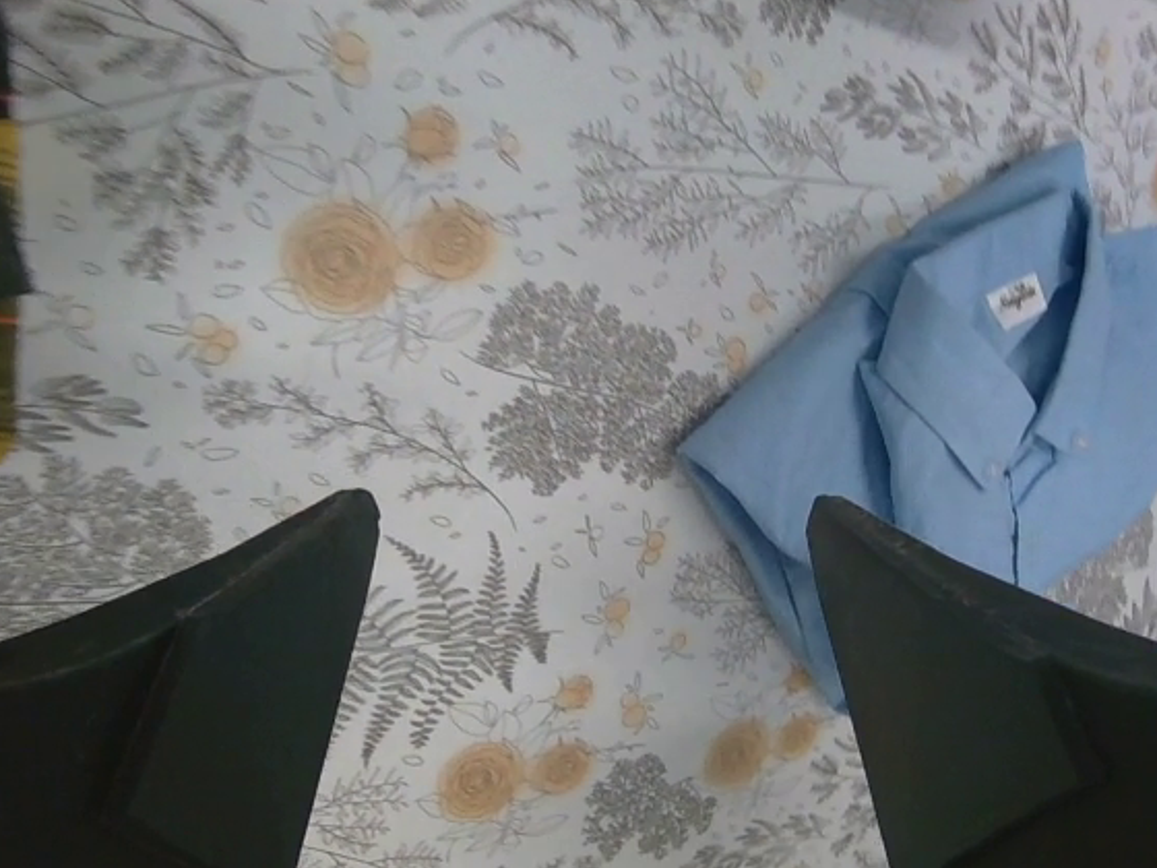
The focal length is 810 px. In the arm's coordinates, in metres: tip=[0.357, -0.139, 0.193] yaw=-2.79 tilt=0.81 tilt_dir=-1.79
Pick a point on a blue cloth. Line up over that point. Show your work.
Blue cloth: pixel (1001, 426)
Where the gripper would land: (362, 368)
Offset right in the image ~ 0.284 m
Offset up in the image ~ -0.040 m
Image right, in the arm's axes = (cos(yaw), sin(yaw)) = (cos(-2.79), sin(-2.79)) = (-0.939, -0.344)
Image up, in the arm's axes = (-sin(yaw), cos(yaw)) = (0.344, -0.939)
Move = offset right * image right + offset up * image up = 0.284 * (-0.939, -0.344) + (-0.040) * (0.344, -0.939) = (-0.280, -0.060) m
Goal = tip + move = (0.357, -0.139) + (-0.280, -0.060) = (0.077, -0.199) m
Length of the move = sqrt((-0.280)**2 + (-0.060)**2) = 0.286 m
Already lined up (within 0.02 m)? 0.286 >= 0.02, so no
